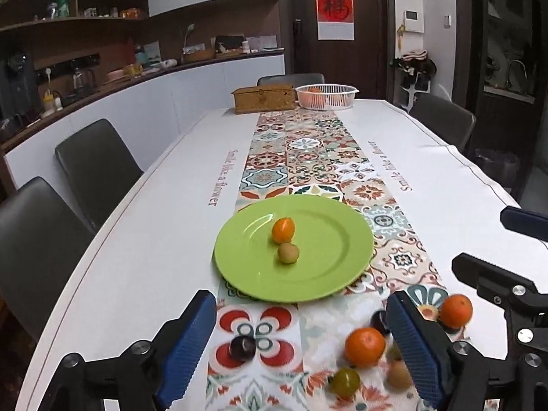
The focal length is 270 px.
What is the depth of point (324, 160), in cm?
61.6
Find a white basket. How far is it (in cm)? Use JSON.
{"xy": [327, 95], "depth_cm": 96.8}
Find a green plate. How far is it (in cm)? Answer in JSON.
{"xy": [332, 236], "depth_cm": 39.4}
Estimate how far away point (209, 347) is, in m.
0.260
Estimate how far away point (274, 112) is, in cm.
103.4
